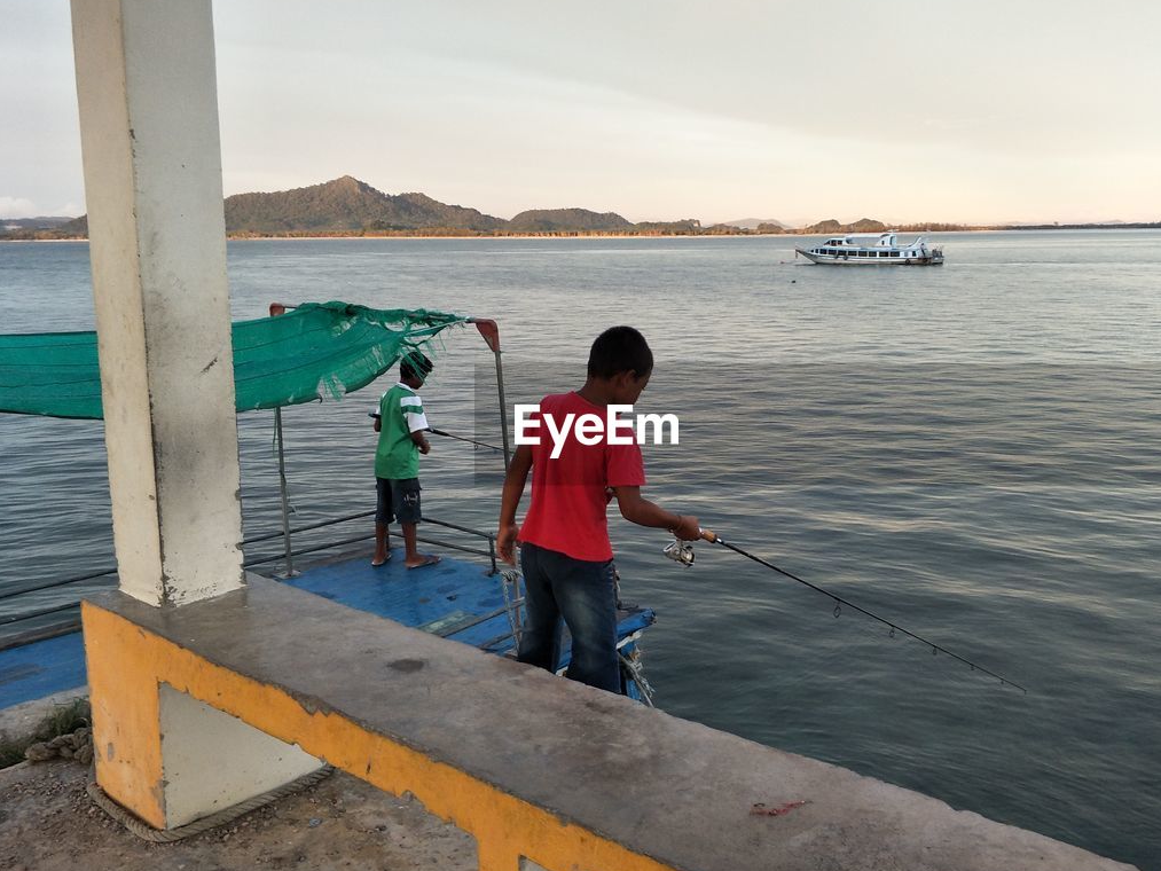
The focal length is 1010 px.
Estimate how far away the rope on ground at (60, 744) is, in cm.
483.2
